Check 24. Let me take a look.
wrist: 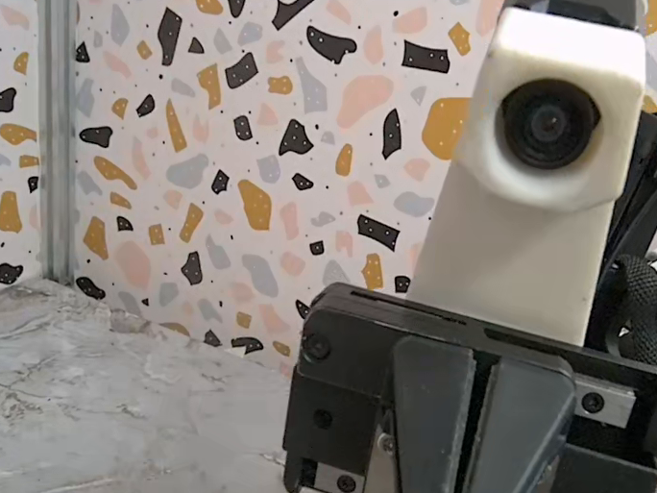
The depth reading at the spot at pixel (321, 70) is 742 mm.
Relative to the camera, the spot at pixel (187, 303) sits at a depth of 882 mm.
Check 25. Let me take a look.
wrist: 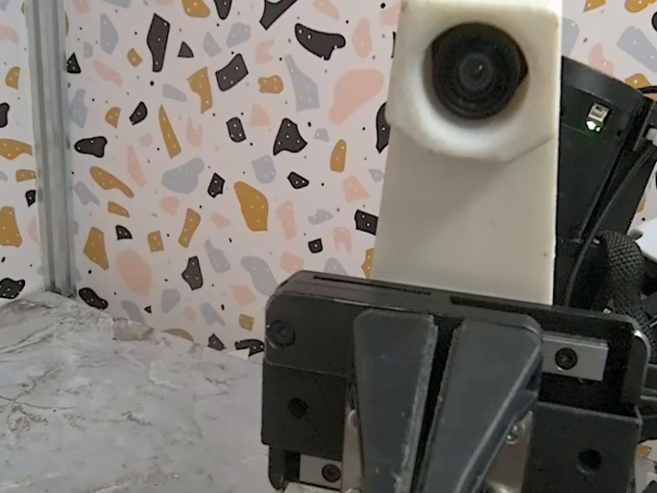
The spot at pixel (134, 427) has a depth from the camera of 632 mm.
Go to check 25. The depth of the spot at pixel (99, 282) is 927 mm.
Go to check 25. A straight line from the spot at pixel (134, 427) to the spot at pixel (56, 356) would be 157 mm long.
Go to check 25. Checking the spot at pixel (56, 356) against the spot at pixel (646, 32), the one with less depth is the spot at pixel (646, 32).
